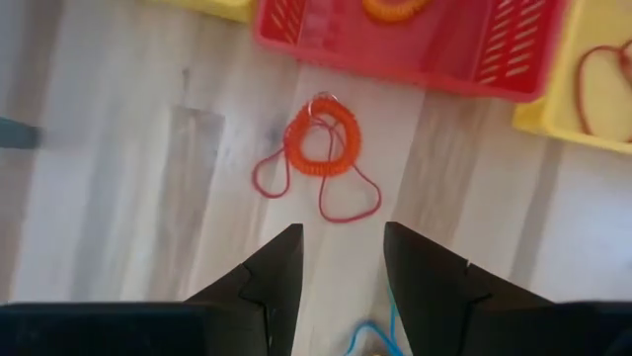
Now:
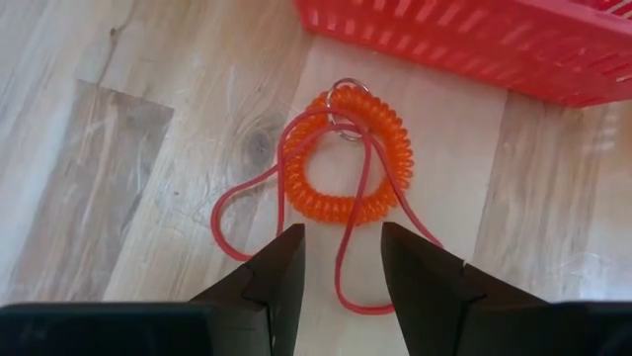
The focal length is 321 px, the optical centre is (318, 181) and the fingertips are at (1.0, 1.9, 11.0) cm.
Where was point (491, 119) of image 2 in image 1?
[414, 106]
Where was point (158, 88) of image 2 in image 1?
[214, 104]
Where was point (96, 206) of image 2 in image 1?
[192, 174]
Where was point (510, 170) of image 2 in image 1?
[425, 139]
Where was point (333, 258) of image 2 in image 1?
[317, 194]
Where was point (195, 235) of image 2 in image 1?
[244, 186]
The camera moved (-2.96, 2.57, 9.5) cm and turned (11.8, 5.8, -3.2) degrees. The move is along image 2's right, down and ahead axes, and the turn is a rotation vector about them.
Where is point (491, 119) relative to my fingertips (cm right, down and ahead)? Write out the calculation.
Match in image 1: (414, 106)
Lens distortion: small
Without the rotation = (414, 106) rotated by (-11.8, -5.8, 3.2) degrees = (380, 179)
Parallax in x = 380 - 491 = -111 px
Pixels from centre = 380 - 318 = 62 px
Depth = (focal length · move right - pixels from centre · move ahead) / parallax = (321 · (-2.96) - 62 · 9.5) / (-111) = (-950.16 - 589) / (-111) = -1539.16 / (-111) = 13.9 cm
Right of the camera = (x - centre x) · depth / focal length = (491 - 318) · 13.9 / 321 = 7.5 cm
Down from the camera = (y - centre y) · depth / focal length = (119 - 181) · 13.9 / 321 = -2.7 cm
Offset = (right, down, depth) - fingertips = (7.5, -2.7, 13.9) - (1.0, 1.9, 11.0) = (6.5, -4.6, 2.9) cm
Would the fingertips close on that exact spot? no
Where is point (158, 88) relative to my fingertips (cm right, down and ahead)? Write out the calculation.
Match in image 1: (214, 104)
Lens distortion: small
Without the rotation = (214, 104) rotated by (-11.8, -5.8, 3.2) degrees = (183, 163)
Parallax in y = 163 - 88 = 75 px
Pixels from centre = 163 - 181 = -18 px
Depth = (focal length · move down - pixels from centre · move ahead) / parallax = (321 · 2.57 - (-18) · 9.5) / 75 = (824.97 - (-171)) / 75 = 995.97 / 75 = 13.3 cm
Right of the camera = (x - centre x) · depth / focal length = (158 - 318) · 13.3 / 321 = -6.6 cm
Down from the camera = (y - centre y) · depth / focal length = (88 - 181) · 13.3 / 321 = -3.9 cm
Offset = (right, down, depth) - fingertips = (-6.6, -3.9, 13.3) - (1.0, 1.9, 11.0) = (-7.6, -5.8, 2.3) cm
Would the fingertips close on that exact spot? no
